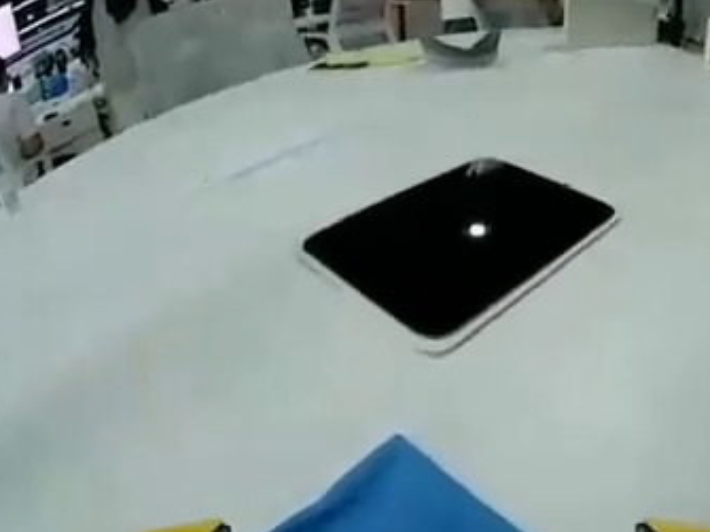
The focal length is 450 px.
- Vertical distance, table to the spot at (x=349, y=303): 0 cm
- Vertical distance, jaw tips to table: 7 cm
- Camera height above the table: 19 cm
